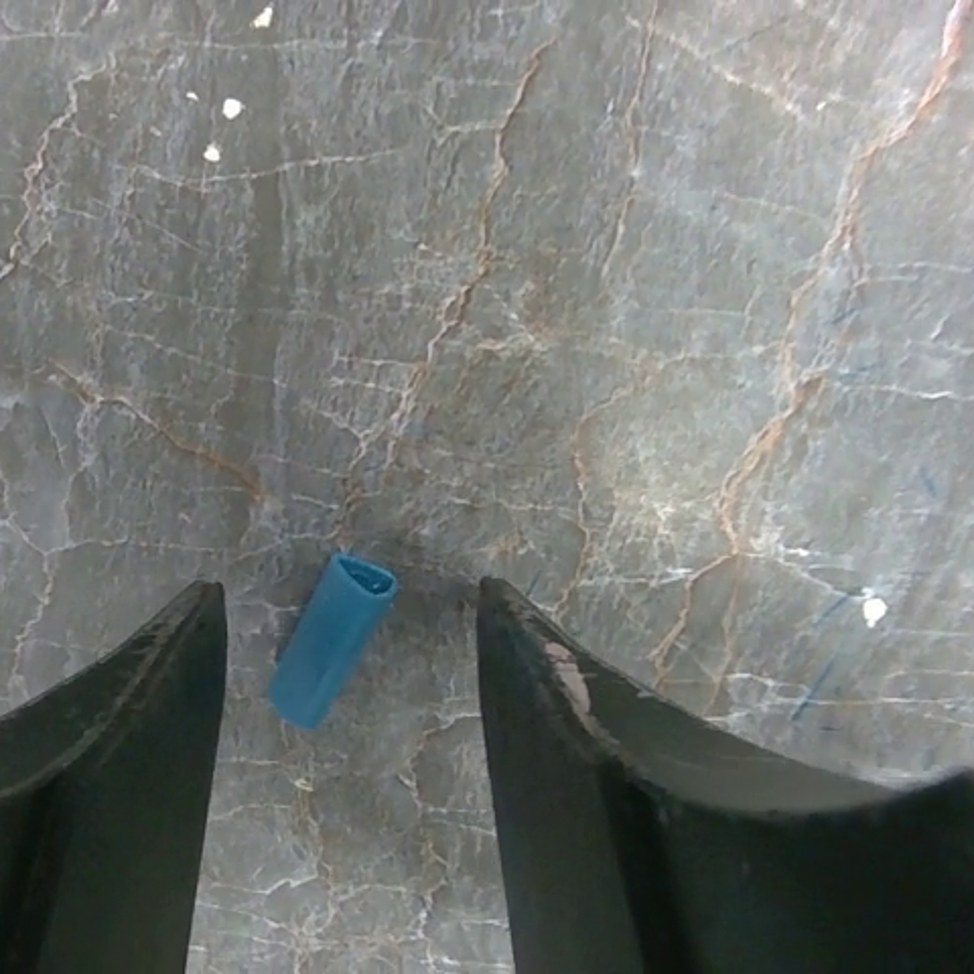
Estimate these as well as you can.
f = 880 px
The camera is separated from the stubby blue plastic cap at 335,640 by 153 millimetres.
